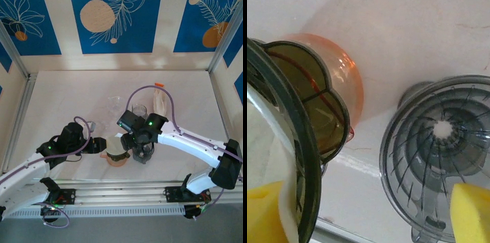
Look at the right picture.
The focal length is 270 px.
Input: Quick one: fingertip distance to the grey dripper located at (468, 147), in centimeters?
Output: 15.2 centimeters.
